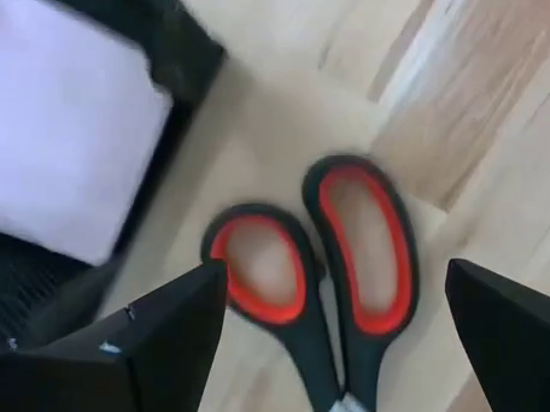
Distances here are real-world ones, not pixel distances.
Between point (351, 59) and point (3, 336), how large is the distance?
134 mm

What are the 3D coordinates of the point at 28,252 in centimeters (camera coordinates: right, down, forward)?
(-7.8, 1.5, 13.0)

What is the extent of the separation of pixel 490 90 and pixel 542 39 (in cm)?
2.4

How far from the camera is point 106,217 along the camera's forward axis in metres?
0.131

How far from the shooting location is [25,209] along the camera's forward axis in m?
0.129

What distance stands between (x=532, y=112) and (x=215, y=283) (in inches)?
4.88

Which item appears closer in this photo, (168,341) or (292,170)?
(168,341)

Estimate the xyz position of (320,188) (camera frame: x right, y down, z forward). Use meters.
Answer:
(0.016, -0.006, 0.135)

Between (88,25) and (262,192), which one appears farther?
(262,192)

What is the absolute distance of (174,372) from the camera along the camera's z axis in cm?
7.4

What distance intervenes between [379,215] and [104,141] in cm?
9.5

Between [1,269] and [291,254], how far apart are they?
9.0 cm

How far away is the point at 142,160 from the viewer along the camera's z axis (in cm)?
12.5

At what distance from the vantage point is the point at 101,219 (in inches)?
5.16

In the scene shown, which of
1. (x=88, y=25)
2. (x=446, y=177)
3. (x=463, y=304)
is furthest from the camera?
(x=446, y=177)

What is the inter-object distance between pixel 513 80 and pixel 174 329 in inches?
5.33

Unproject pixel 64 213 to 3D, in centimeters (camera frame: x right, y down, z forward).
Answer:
(-6.6, 0.3, 13.0)

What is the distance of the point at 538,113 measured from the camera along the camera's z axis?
132 millimetres

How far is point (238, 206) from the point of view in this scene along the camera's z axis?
0.462ft

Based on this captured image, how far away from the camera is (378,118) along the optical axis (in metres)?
0.137

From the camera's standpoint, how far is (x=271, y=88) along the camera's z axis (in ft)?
0.452

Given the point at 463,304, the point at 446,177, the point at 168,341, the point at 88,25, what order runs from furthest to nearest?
the point at 446,177, the point at 88,25, the point at 463,304, the point at 168,341

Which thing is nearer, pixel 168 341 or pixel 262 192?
pixel 168 341
